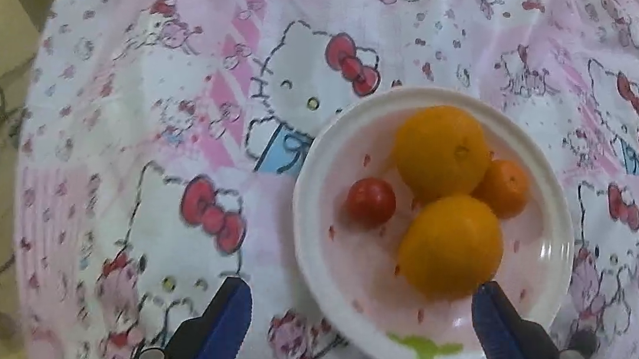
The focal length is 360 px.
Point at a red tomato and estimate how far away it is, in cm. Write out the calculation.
Position in the image: (369, 202)
Endpoints: (345, 202), (395, 202)
Span in the image = 395 - 345 = 50 px
True span ≈ 3.0 cm
Distance = focal length * true span / span in the image = 360 * 3.0 / 50 = 21.6 cm
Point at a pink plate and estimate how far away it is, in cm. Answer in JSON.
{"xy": [409, 332], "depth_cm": 20.8}
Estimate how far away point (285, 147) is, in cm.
23.5
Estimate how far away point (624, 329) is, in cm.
23.5
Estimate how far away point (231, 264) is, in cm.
19.1
